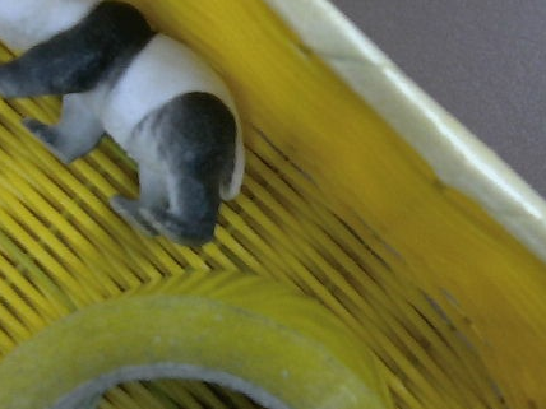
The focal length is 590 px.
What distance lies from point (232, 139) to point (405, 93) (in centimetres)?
5.8

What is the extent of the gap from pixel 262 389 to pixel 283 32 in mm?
73

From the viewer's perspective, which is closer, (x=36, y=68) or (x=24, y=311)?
(x=36, y=68)

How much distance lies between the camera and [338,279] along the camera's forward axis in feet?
0.568

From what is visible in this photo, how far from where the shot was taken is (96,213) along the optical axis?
0.182 m

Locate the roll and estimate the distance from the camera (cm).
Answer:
(170,344), 12.3 cm

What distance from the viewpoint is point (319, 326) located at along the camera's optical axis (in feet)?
0.522

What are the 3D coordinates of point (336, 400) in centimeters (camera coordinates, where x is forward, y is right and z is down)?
(12.1, 1.3, 4.0)

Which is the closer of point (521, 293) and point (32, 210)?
point (521, 293)

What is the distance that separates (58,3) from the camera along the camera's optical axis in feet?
0.494

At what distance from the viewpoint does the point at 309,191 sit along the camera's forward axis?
0.570 ft

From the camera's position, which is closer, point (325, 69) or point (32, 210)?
point (325, 69)

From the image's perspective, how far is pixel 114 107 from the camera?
0.498ft

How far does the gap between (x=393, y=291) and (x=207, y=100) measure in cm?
7.7

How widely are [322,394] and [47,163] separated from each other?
0.112 meters

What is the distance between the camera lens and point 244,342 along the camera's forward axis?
0.122m

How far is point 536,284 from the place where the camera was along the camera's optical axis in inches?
4.74

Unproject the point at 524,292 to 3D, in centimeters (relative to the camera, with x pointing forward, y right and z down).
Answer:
(12.7, 5.5, 1.9)
